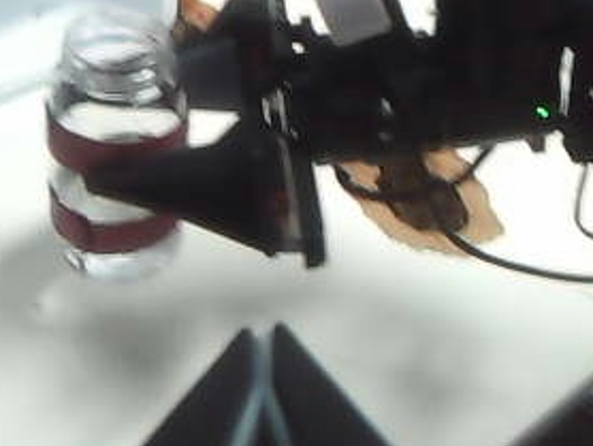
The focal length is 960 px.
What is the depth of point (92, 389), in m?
0.484
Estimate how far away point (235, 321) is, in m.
0.520
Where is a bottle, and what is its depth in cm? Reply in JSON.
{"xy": [116, 105], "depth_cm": 40.0}
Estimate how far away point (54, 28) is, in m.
0.666
